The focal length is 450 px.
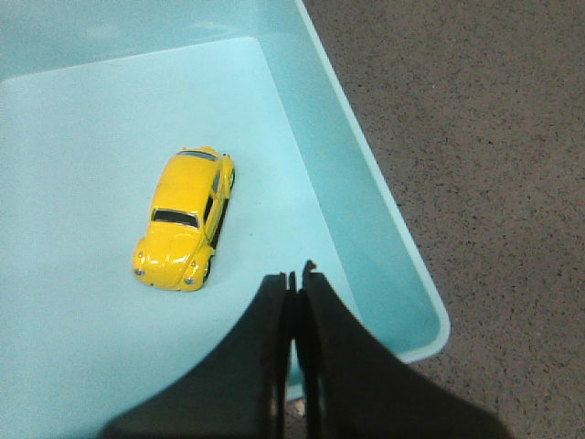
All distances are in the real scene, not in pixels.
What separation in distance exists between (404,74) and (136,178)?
0.783 feet

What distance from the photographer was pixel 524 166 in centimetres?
34.6

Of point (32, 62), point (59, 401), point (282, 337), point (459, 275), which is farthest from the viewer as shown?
point (32, 62)

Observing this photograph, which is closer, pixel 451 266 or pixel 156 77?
pixel 451 266

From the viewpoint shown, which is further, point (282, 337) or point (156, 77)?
point (156, 77)

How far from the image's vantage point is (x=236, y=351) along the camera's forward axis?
3.13 inches

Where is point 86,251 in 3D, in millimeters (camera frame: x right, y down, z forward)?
(-138, 34, 300)

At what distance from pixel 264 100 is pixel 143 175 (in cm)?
11.3

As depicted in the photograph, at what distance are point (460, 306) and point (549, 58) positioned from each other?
25.7 centimetres

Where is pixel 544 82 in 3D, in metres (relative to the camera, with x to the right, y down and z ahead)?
(0.217, -0.100, 0.390)

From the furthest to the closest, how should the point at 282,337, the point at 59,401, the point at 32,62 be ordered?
the point at 32,62, the point at 59,401, the point at 282,337

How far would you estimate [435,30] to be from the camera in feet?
1.372

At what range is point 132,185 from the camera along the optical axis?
32.5cm

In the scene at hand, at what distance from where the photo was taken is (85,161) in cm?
33.4

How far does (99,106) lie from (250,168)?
0.443 ft

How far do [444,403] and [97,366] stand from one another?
0.254m

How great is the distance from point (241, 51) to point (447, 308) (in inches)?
10.41

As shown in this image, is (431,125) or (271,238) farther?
(431,125)

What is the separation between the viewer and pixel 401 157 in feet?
1.138

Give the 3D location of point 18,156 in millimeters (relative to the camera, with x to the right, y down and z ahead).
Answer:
(-203, -31, 334)

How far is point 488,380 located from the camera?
0.271m

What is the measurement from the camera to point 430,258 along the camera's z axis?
0.307 m

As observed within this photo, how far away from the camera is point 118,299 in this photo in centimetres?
28.5
